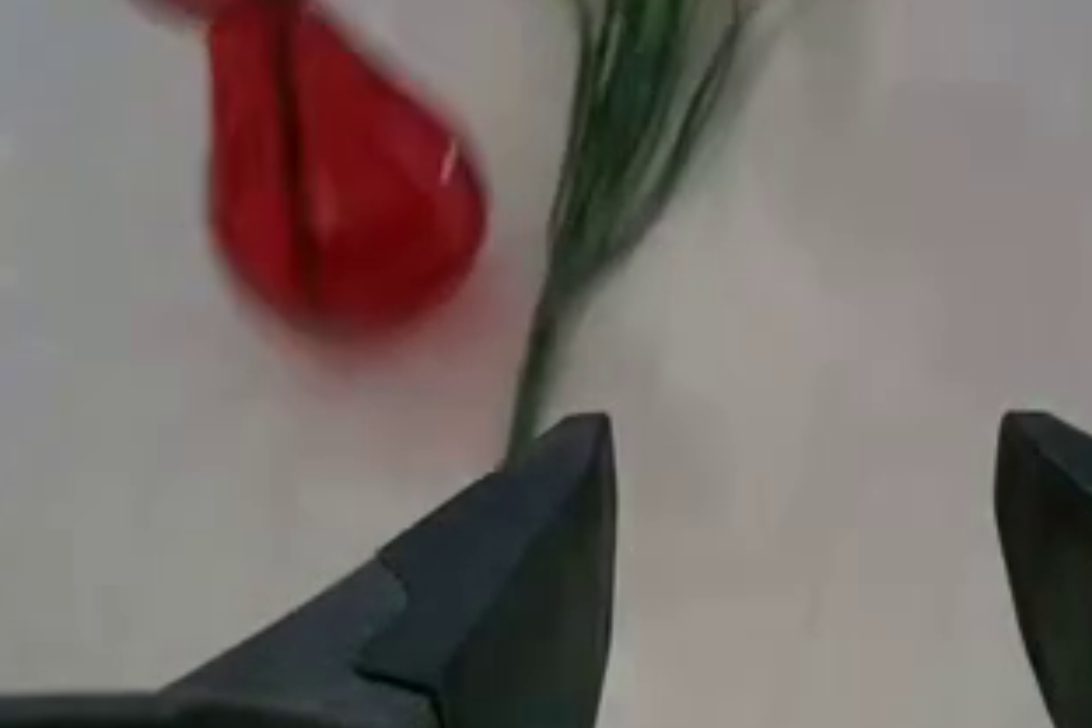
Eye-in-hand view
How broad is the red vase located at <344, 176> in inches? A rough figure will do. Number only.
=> 3
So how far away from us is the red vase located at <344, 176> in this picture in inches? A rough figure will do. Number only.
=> 10
